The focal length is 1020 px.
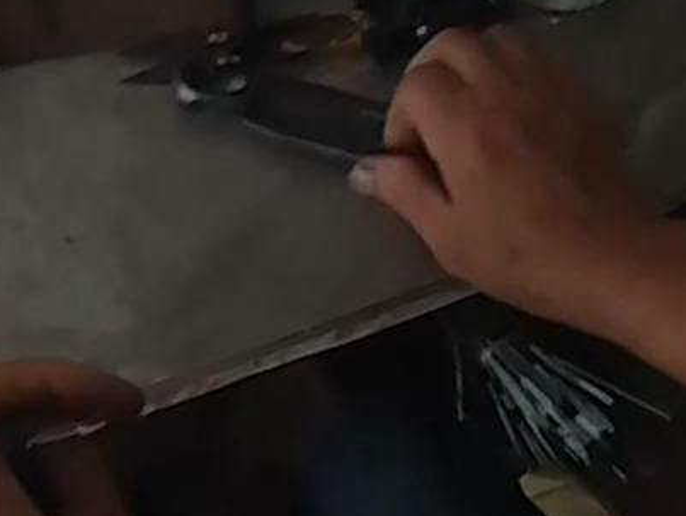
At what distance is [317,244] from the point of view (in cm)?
41.9

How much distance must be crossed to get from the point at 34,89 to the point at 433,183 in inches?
7.43

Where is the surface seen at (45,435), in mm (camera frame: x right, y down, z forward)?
(-76, 45, 256)

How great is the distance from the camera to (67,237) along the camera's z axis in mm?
415

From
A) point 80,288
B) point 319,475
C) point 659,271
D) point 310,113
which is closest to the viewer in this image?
point 659,271

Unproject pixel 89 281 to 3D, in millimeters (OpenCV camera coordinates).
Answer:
(-101, 10, 403)

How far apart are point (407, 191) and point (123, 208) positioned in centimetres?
11.8

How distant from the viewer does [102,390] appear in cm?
27.0

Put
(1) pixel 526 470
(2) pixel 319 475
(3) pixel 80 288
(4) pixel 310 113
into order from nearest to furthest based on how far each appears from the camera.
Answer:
(3) pixel 80 288 → (4) pixel 310 113 → (2) pixel 319 475 → (1) pixel 526 470

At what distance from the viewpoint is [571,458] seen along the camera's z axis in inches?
48.26

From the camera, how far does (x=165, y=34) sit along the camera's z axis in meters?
0.476

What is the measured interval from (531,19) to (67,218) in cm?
23.8

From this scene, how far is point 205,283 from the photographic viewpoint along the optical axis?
1.337 ft

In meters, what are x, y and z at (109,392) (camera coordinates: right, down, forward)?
(-0.063, 0.036, 0.270)

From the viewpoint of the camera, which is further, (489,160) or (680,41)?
(680,41)

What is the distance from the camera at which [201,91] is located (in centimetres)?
44.3

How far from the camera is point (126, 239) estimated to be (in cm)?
41.6

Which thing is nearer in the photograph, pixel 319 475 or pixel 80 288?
pixel 80 288

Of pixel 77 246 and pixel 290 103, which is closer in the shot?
pixel 77 246

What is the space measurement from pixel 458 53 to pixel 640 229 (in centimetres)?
10.2

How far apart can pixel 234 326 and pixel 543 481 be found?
869 mm

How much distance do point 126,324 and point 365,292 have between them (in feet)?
0.312

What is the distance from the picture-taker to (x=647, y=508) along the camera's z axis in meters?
1.190
